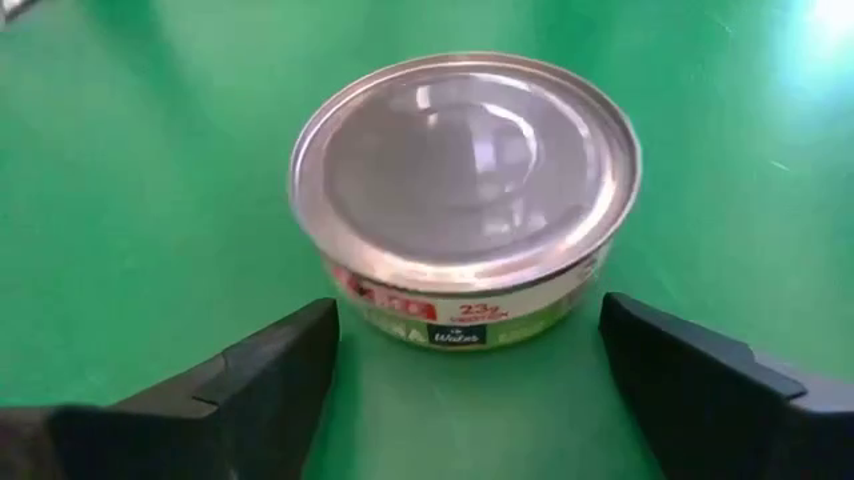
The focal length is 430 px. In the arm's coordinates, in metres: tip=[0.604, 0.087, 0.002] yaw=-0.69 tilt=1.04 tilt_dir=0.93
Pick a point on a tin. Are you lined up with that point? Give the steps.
Tin: pixel (465, 187)
Going straight down, the gripper lands at: (477, 313)
Offset right in the image ≈ -0.002 m
Offset up in the image ≈ 0.018 m
Image right, in the arm's axes = (cos(yaw), sin(yaw)) = (cos(-0.69), sin(-0.69)) = (0.771, -0.637)
Image up, in the arm's axes = (-sin(yaw), cos(yaw)) = (0.637, 0.771)
Move = offset right · image right + offset up · image up = -0.002 · (0.771, -0.637) + 0.018 · (0.637, 0.771) = (0.010, 0.015) m
New position = tip + move = (0.604, 0.087) + (0.010, 0.015) = (0.614, 0.102) m
Length of the move = √(0.010² + 0.015²) = 0.018 m
Lined up (within 0.02 m)? 0.018 < 0.02, so yes
